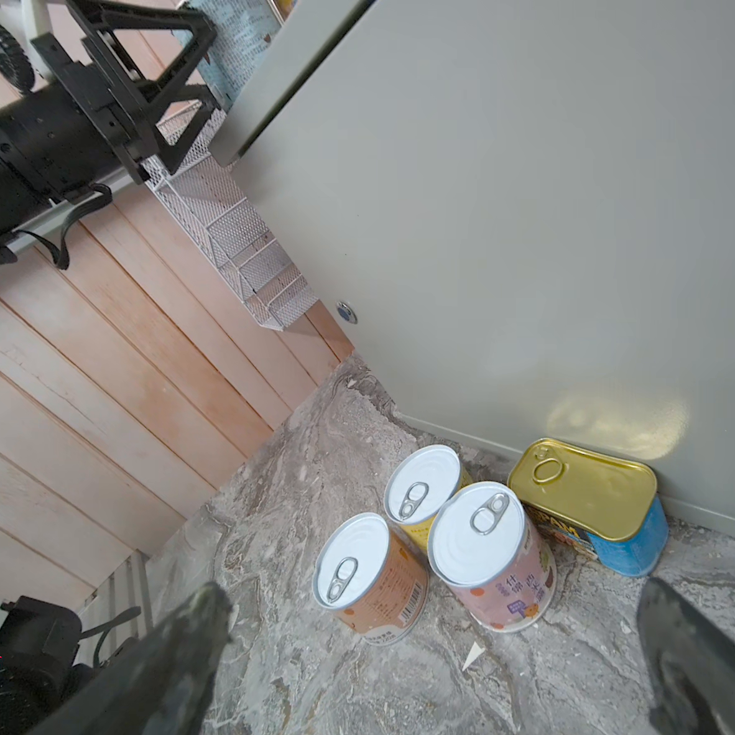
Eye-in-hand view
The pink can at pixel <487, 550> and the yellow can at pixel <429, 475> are 95 millimetres apart.
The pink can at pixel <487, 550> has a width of 65 millimetres.
